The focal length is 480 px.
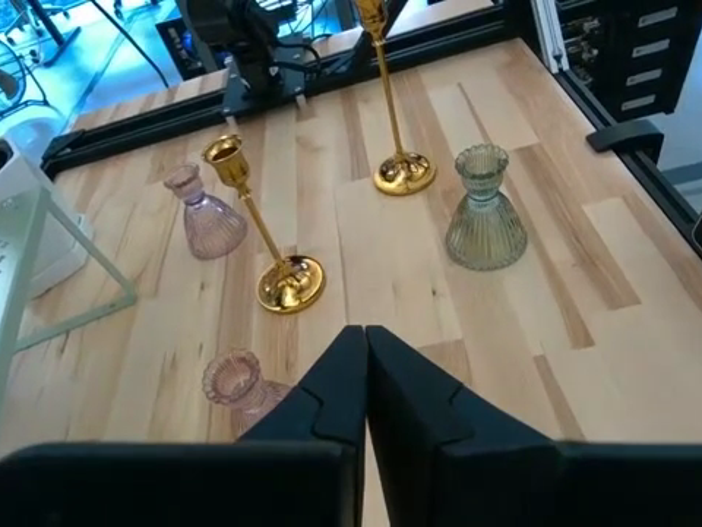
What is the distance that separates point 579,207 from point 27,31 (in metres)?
4.936

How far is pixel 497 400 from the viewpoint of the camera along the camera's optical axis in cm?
34.9

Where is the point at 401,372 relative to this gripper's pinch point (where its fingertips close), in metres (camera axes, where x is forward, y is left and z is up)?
(-0.029, -0.005, 0.002)

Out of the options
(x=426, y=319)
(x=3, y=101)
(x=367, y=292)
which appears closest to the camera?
(x=426, y=319)

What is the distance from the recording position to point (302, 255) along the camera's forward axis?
499 mm

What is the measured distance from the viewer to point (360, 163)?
0.585 metres

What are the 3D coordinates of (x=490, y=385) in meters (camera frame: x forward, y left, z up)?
(0.358, -0.104, -0.091)

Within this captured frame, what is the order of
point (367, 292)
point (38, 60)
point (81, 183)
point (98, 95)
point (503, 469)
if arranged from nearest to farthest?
point (503, 469) < point (367, 292) < point (81, 183) < point (98, 95) < point (38, 60)

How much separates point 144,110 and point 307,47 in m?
0.335

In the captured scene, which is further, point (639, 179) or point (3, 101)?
point (3, 101)

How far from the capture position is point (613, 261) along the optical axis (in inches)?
15.97

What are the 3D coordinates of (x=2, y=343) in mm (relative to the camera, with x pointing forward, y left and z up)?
(285, 221, -51)

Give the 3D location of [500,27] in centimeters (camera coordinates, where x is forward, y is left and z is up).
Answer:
(69.2, -21.4, 33.8)

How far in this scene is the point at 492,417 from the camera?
0.066 meters

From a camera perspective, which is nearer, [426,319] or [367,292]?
[426,319]

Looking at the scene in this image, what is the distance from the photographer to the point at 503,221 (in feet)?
1.371

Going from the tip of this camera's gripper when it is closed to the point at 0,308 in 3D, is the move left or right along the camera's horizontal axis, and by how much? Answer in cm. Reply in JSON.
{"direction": "left", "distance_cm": 23.8}

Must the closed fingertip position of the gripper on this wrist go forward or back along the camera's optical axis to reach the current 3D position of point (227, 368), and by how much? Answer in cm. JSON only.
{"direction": "forward", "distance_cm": 20.2}

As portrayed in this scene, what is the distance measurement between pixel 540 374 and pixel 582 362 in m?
0.031

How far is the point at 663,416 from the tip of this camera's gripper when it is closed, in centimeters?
29.9

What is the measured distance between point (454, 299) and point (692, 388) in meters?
0.174

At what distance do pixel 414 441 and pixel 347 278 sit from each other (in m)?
0.396

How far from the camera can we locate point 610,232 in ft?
1.400

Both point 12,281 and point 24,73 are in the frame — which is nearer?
point 12,281

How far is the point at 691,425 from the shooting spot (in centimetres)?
31.1

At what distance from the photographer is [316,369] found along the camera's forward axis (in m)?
0.081

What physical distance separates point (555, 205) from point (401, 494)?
1.442ft
